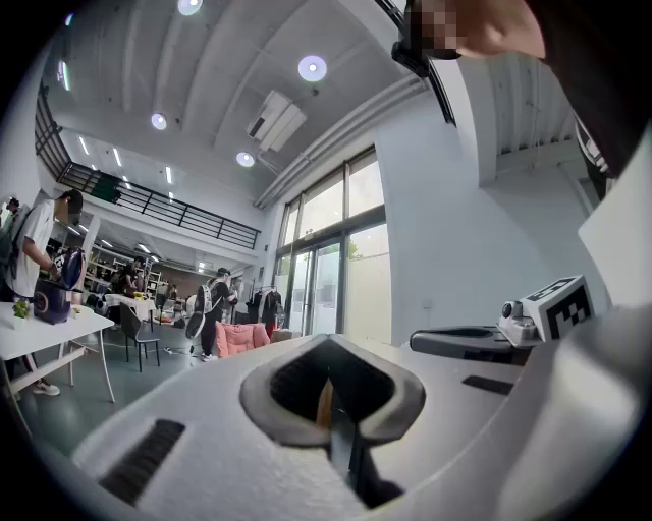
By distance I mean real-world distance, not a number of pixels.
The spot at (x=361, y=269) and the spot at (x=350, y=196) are 1.60 metres apart.
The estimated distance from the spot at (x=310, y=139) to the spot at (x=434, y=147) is 3.06 metres.
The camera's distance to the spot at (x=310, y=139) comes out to 3.42 metres.
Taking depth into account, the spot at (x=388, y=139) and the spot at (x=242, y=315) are 5.17 metres apart.
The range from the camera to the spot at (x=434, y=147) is 1.63 metres.
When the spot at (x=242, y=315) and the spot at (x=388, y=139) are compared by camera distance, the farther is the spot at (x=242, y=315).
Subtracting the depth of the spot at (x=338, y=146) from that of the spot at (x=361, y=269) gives -0.78 metres.
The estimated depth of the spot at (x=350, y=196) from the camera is 3.07 metres.
